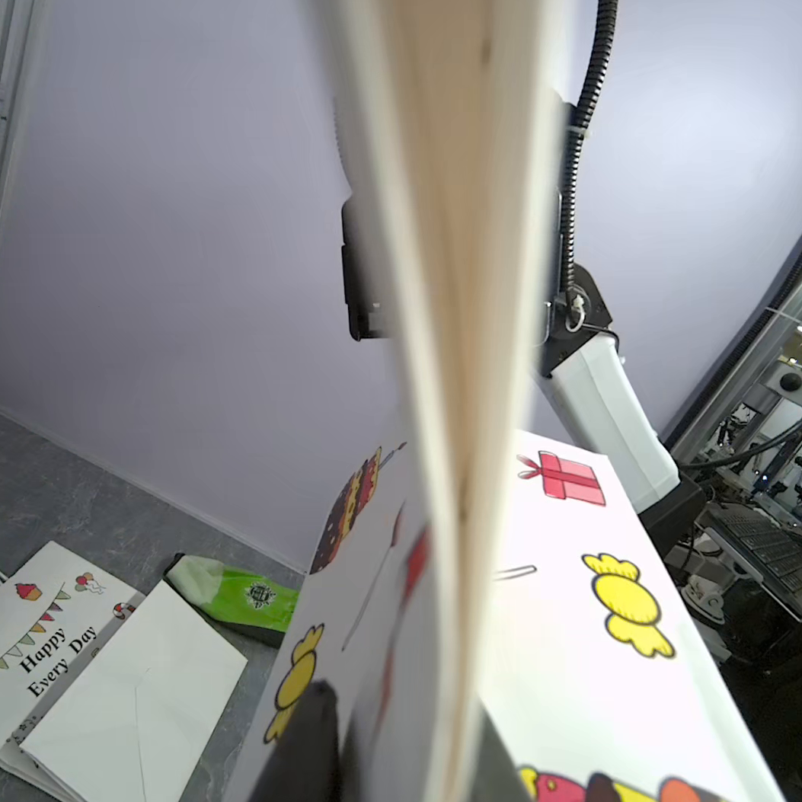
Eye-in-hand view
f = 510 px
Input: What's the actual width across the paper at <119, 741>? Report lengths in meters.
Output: 0.138 m.
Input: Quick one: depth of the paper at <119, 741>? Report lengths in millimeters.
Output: 474 mm.
